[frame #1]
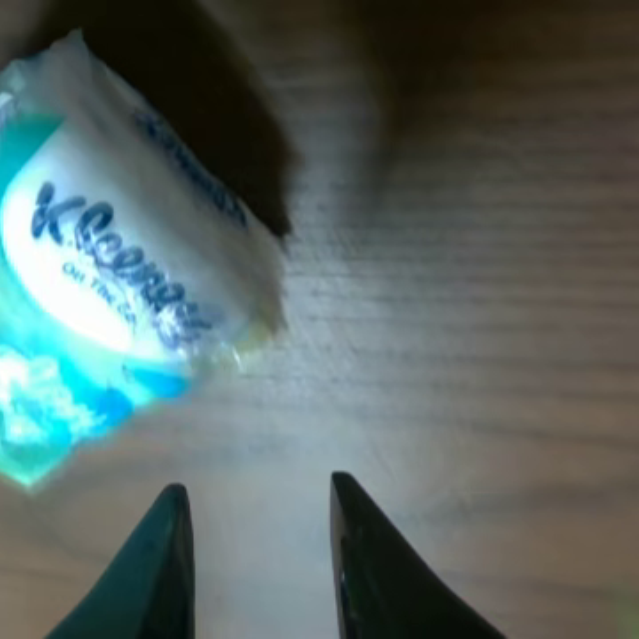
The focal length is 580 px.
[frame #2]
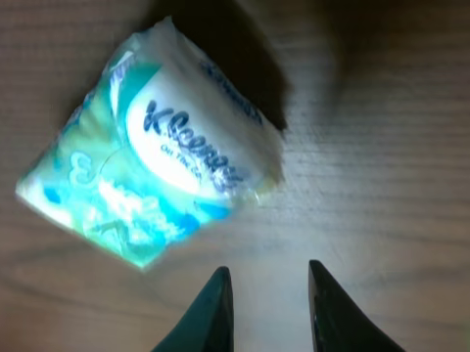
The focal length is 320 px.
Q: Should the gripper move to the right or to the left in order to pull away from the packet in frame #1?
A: right
